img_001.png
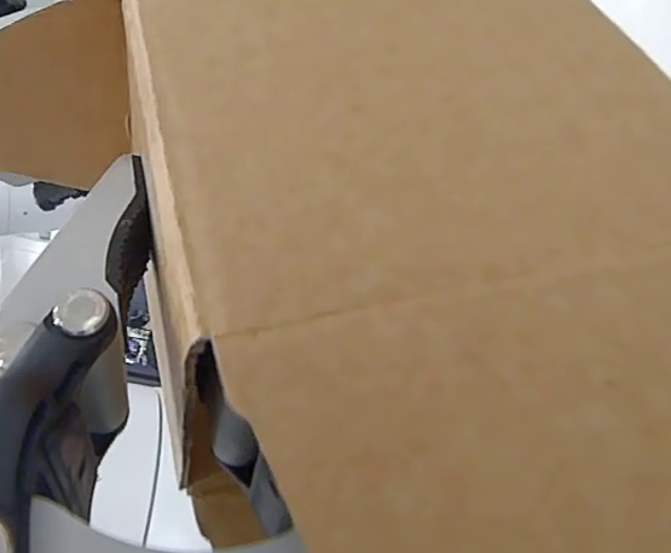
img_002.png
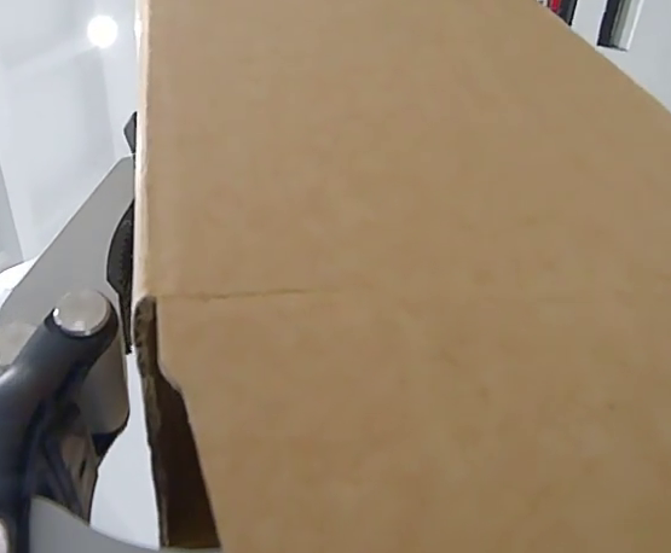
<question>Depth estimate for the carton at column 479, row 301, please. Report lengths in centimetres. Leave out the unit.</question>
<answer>7.5</answer>
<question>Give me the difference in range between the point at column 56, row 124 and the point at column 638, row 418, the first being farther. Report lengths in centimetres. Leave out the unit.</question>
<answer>424.2</answer>
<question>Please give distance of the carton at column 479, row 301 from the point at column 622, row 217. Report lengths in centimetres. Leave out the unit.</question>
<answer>2.8</answer>
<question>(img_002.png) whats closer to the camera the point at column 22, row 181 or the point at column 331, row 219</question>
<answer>point at column 331, row 219</answer>
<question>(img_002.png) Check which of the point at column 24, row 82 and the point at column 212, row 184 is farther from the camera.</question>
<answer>point at column 24, row 82</answer>
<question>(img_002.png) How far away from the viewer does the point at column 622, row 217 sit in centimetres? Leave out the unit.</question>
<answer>8.8</answer>
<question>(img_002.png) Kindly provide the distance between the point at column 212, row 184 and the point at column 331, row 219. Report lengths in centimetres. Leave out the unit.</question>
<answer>1.7</answer>
